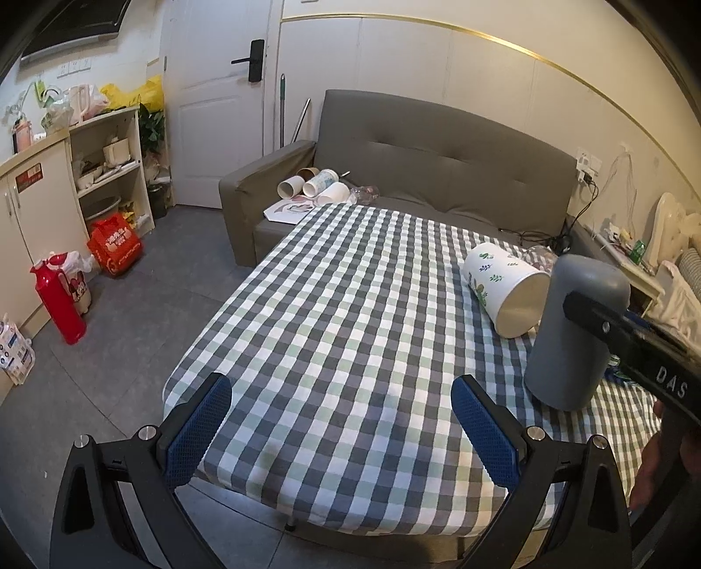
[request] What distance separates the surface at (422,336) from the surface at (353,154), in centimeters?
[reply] 102.4 cm
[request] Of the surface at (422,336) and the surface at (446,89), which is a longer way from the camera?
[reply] The surface at (446,89)
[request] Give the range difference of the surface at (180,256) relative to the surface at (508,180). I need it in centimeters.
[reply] 29.5 cm
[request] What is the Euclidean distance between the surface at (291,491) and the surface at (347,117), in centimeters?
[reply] 120.5 cm
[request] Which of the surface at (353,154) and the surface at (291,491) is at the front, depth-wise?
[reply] The surface at (291,491)
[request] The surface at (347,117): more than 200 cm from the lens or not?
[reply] No
